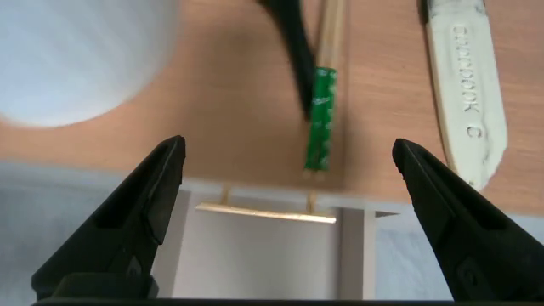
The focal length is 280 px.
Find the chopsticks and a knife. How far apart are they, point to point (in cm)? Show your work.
Chopsticks: at (323, 119), depth ≈ 20.3 cm
Knife: at (467, 93), depth ≈ 20.9 cm
Gap across the image ≈ 11.3 cm
Depth gap = 20.9 - 20.3 = 0.6 cm
Straight-line distance = sqrt(gap across the image^2 + depth gap^2) = sqrt(11.3^2 + 0.6^2) = 11.3 cm
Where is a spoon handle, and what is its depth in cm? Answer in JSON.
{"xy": [292, 51], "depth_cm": 21.6}
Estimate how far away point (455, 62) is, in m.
0.217
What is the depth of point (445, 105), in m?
0.208
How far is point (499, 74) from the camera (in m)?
0.232
